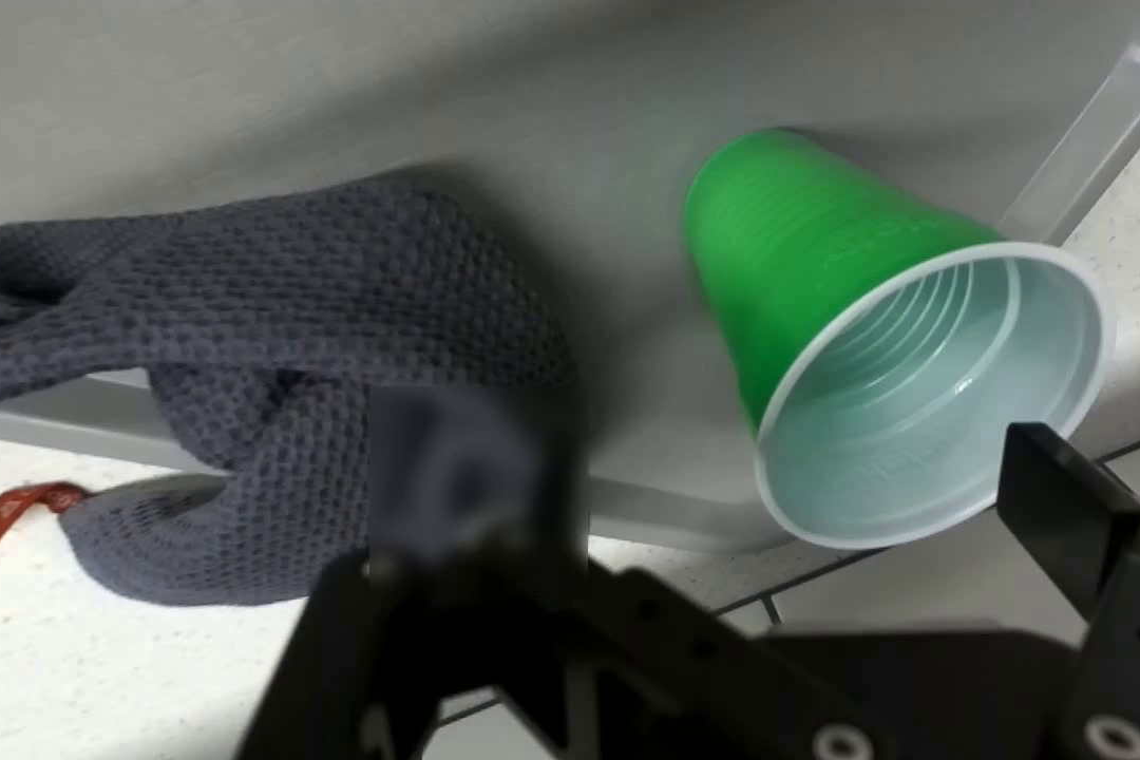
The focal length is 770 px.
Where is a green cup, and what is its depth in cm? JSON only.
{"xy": [917, 330], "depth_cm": 23.5}
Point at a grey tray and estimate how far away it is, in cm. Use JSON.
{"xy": [181, 103], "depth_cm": 21.2}
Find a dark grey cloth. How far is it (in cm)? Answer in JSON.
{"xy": [284, 302], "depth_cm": 19.2}
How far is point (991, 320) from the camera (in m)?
0.218
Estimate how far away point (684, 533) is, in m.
0.357
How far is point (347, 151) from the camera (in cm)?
23.0
